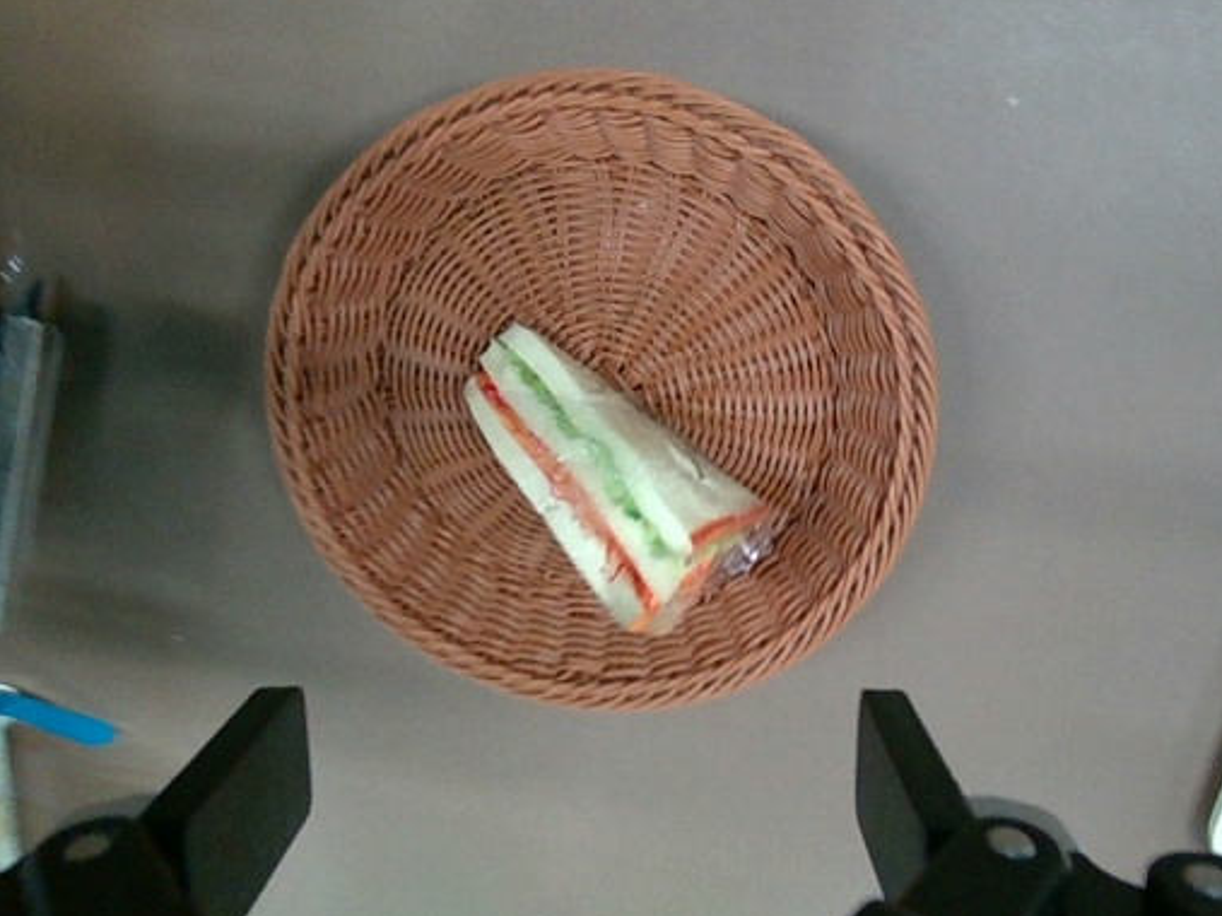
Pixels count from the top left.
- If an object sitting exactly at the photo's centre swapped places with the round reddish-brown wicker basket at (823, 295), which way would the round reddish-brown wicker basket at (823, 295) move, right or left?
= left
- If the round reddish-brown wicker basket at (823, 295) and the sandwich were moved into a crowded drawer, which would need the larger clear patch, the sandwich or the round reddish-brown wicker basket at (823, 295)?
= the round reddish-brown wicker basket
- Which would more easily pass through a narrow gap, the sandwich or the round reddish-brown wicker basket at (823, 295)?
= the sandwich
